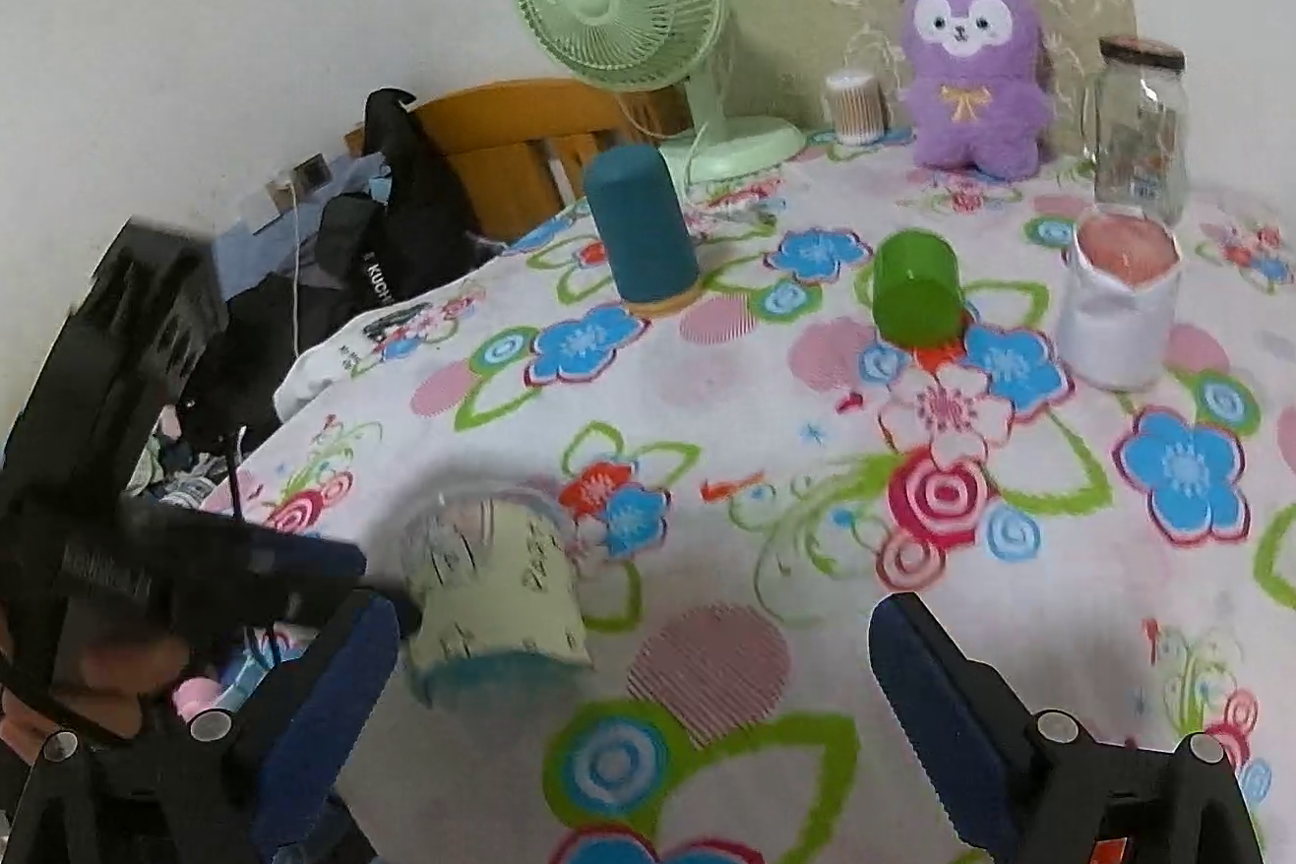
[INFO] estimated width of the teal cylinder at (634, 204): 5.5 cm.
[INFO] camera range to the green cup: 28.5 cm.
[INFO] the purple plush distance to camera: 36.5 cm.
